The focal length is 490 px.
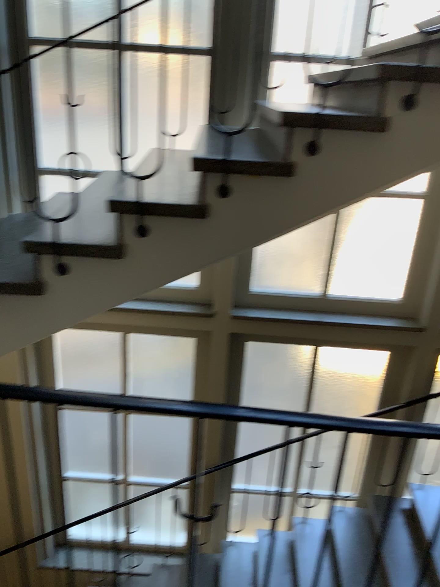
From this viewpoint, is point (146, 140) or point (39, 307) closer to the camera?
point (39, 307)

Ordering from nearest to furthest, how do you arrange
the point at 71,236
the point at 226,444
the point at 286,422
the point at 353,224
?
1. the point at 286,422
2. the point at 71,236
3. the point at 353,224
4. the point at 226,444

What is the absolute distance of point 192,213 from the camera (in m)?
1.73

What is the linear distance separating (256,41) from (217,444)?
11.3 feet

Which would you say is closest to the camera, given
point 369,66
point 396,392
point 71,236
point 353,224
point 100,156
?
point 369,66

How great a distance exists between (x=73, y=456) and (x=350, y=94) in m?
4.18

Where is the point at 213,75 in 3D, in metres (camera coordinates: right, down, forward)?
(-0.04, -1.46, 3.36)

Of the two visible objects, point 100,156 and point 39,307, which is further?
point 100,156

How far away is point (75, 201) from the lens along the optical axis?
217cm

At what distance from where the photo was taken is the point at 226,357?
4.08 meters

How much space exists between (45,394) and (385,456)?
3.91 metres

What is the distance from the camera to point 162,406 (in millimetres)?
1172

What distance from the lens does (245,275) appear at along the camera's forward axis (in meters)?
3.87

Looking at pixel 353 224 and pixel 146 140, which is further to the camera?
pixel 353 224

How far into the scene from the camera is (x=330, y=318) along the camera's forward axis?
155 inches

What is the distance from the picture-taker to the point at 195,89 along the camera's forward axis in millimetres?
3449

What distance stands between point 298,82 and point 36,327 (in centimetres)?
239

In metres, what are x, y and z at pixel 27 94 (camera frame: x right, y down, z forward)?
(-1.29, -1.30, 3.27)

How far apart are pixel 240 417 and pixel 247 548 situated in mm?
3682

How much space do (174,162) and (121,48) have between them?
4.28ft

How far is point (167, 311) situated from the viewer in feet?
13.1

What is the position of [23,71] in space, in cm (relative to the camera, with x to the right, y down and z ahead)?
(-131, -145, 327)

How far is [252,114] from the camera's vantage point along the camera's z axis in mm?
3348
